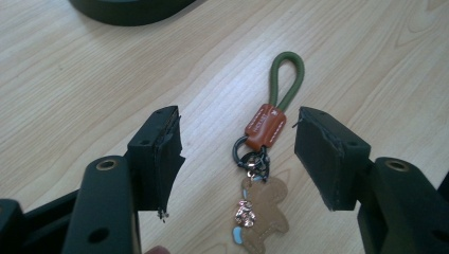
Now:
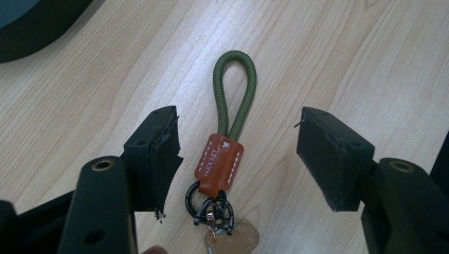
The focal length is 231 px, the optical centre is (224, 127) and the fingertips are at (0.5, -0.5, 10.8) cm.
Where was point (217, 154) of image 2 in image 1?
[266, 117]
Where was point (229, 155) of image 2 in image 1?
[275, 120]
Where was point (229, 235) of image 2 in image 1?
[263, 183]
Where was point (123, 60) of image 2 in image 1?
[207, 42]
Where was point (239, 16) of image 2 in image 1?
[297, 32]
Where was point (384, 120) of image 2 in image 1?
[404, 130]
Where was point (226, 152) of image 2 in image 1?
[273, 118]
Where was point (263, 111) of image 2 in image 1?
[305, 100]
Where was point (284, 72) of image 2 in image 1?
[325, 77]
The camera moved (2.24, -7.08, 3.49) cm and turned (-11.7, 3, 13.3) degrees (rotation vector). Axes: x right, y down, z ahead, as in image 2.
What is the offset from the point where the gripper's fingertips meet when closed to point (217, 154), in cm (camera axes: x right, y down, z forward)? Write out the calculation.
In image 1: (266, 117)
Lens distortion: small
Without the rotation = (266, 117) rotated by (11.7, -3, -13.3) degrees = (246, 61)
Shift in y = 61 − 154 = -93 px
Pixels from centre = 61 − 127 = -66 px
Depth = (focal length × move down − pixels from centre × move ahead) / shift = (231 × (-7.08) − (-66) × 3.49) / (-93) = (-1635.48 − (-230.34)) / (-93) = -1405.14 / (-93) = 15.1 cm
Right of the camera = (x − centre x) × depth / focal length = (217 − 224) × 15.1 / 231 = -0.5 cm
Down from the camera = (y − centre y) × depth / focal length = (154 − 127) × 15.1 / 231 = 1.8 cm
Offset = (right, down, depth) − fingertips = (-0.5, 1.8, 15.1) − (0.5, -0.5, 10.8) = (-1.0, 2.3, 4.3) cm
Would the fingertips close on that exact spot? no
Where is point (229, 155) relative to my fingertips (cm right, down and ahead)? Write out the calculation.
In image 1: (275, 120)
Lens distortion: small
Without the rotation = (275, 120) rotated by (11.7, -3, -13.3) degrees = (255, 62)
Shift in y = 62 − 155 = -93 px
Pixels from centre = 62 − 127 = -65 px
Depth = (focal length × move down − pixels from centre × move ahead) / shift = (231 × (-7.08) − (-65) × 3.49) / (-93) = (-1635.48 − (-226.85)) / (-93) = -1408.63 / (-93) = 15.1 cm
Right of the camera = (x − centre x) × depth / focal length = (229 − 224) × 15.1 / 231 = 0.3 cm
Down from the camera = (y − centre y) × depth / focal length = (155 − 127) × 15.1 / 231 = 1.8 cm
Offset = (right, down, depth) − fingertips = (0.3, 1.8, 15.1) − (0.5, -0.5, 10.8) = (-0.2, 2.3, 4.3) cm
Would the fingertips close on that exact spot? no
